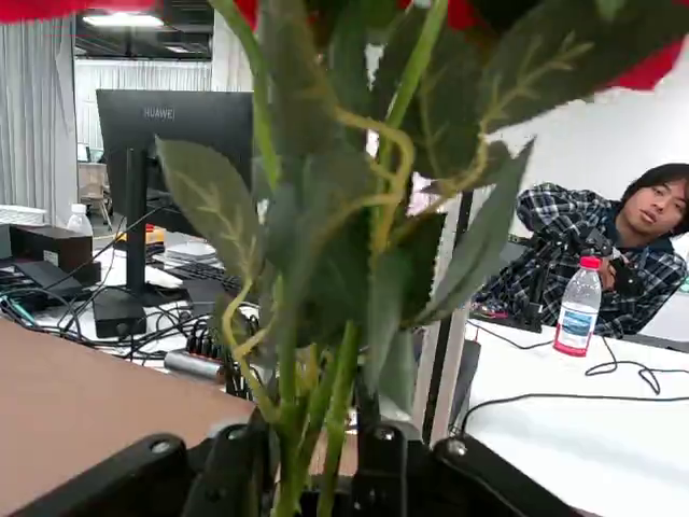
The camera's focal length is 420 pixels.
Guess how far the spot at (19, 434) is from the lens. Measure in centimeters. Somewhere near 46.4 cm.
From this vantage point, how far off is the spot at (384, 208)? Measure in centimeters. Its depth is about 10.7 cm.
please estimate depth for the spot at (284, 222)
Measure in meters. 0.110 m.
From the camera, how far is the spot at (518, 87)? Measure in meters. It's roughly 0.099 m from the lens.
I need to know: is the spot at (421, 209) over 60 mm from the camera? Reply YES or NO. YES.
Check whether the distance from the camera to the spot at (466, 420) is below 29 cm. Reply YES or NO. NO.
